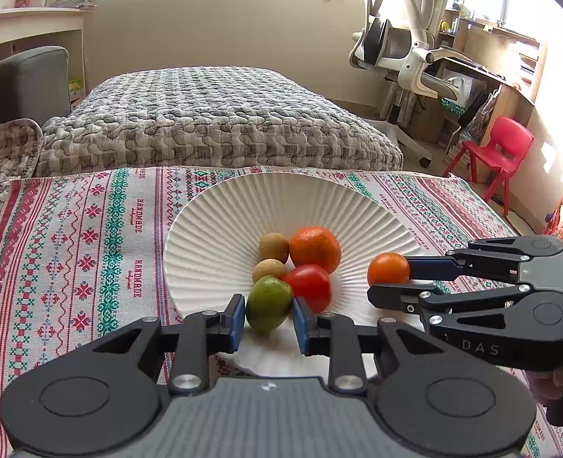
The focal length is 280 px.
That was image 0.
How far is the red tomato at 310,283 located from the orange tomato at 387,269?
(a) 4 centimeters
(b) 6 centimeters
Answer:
b
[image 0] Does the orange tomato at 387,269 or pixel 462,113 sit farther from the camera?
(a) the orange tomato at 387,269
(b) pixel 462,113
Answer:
b
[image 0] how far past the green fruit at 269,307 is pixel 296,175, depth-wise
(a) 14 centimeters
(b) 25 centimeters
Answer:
a
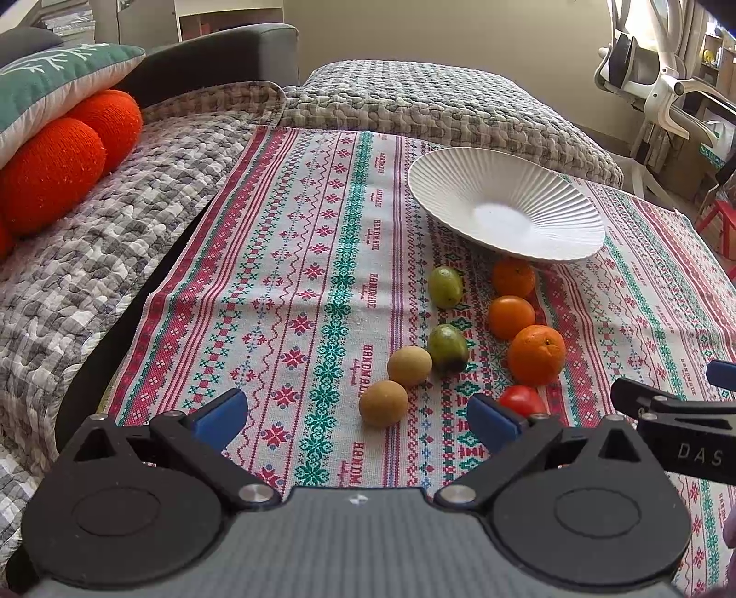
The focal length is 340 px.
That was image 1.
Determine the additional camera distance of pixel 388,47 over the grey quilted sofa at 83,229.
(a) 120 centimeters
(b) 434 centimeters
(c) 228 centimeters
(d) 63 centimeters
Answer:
a
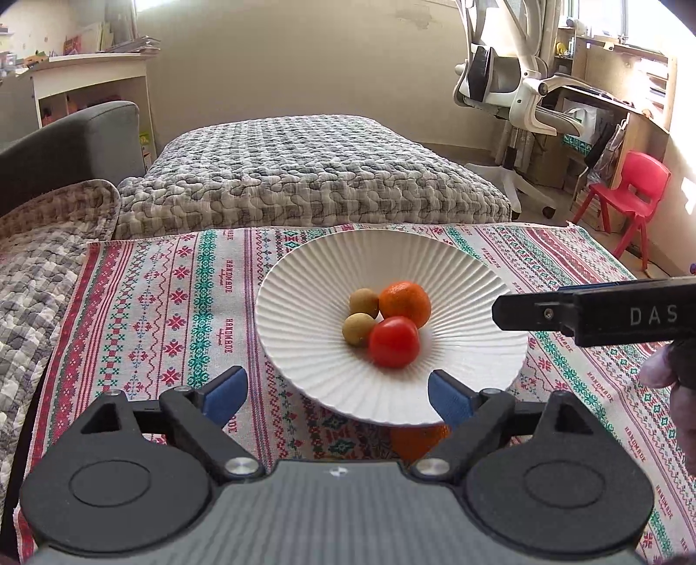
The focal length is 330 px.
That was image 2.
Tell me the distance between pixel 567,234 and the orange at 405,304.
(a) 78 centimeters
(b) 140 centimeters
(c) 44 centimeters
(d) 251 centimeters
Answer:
c
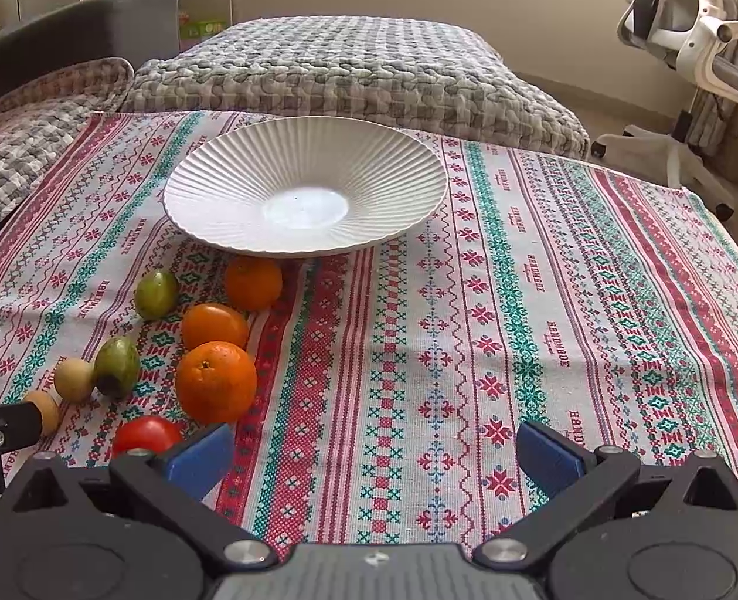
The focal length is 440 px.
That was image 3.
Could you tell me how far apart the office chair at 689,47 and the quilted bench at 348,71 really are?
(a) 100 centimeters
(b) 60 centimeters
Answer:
a
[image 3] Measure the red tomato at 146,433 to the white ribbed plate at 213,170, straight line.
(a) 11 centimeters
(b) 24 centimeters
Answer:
b
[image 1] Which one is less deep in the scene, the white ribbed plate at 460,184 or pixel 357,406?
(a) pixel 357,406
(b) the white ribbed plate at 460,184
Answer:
a
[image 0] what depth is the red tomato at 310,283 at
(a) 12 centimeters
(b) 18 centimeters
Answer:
b
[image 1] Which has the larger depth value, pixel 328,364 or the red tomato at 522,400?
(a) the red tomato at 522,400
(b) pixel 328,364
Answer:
b
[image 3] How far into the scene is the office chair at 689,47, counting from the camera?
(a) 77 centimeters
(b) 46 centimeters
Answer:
a
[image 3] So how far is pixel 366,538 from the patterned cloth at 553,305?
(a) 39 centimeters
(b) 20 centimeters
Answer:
b
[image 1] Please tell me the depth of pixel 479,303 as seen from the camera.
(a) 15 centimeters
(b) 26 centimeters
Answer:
b
